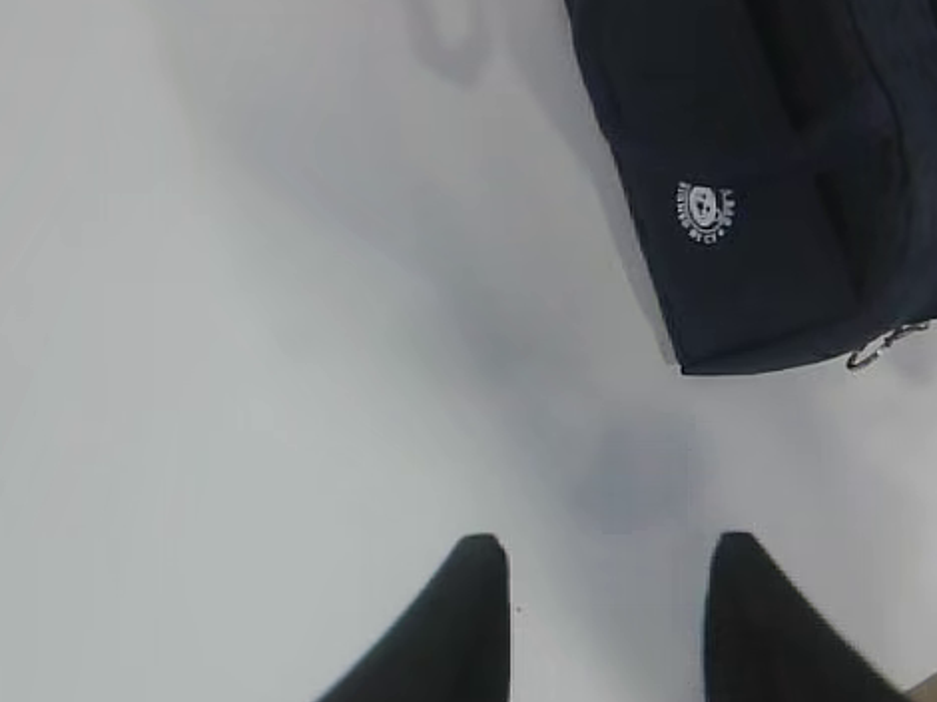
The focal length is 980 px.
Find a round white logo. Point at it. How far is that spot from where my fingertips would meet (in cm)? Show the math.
Where the fingertips would meet: at (614, 636), depth: about 12.0 cm
Round white logo: at (704, 210), depth: about 40.9 cm
Ahead = object depth - fingertip depth = 40.9 - 12.0 = 28.9 cm
Right of the fingertips: about 4.4 cm
Down from the fingertips: about -9.2 cm
Straight-line distance = sqrt(ahead^2 + right^2 + down^2) = sqrt(28.9^2 + 4.4^2 + (-9.2)^2) = 30.6 cm
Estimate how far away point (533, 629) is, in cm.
43.3
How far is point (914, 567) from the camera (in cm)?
49.1
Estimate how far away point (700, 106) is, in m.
0.39
